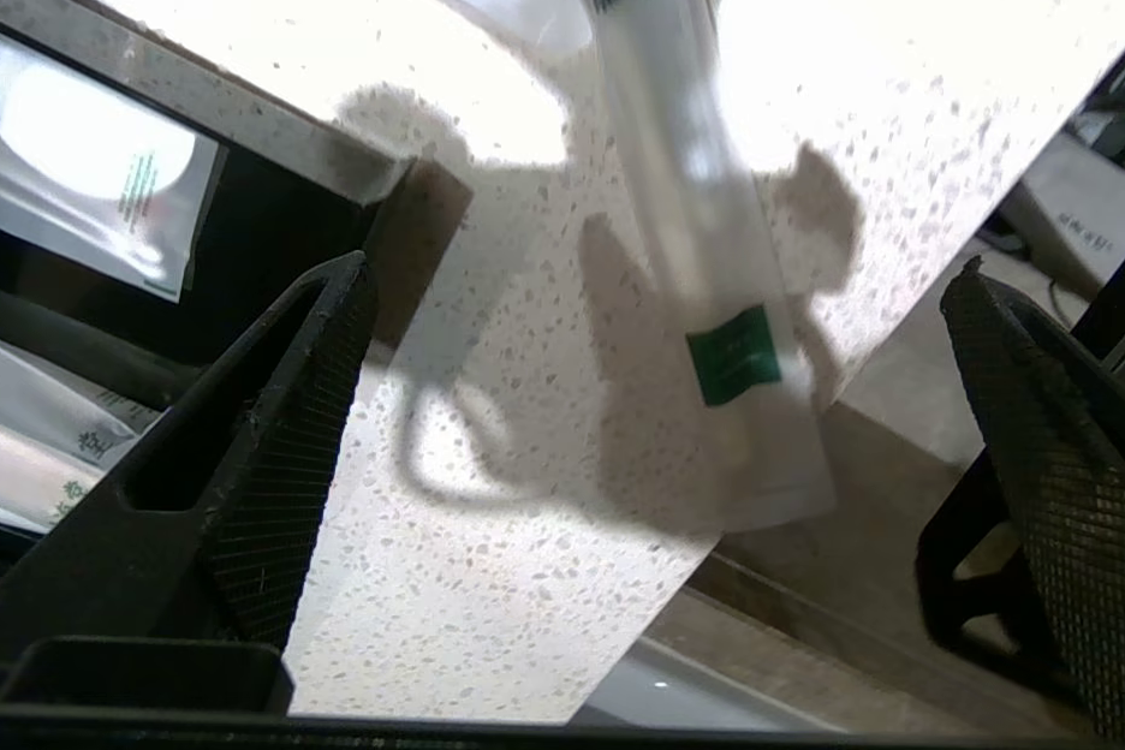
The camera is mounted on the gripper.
width (the green square label):
2.7 centimetres
depth at the speckled counter:
30.0 centimetres
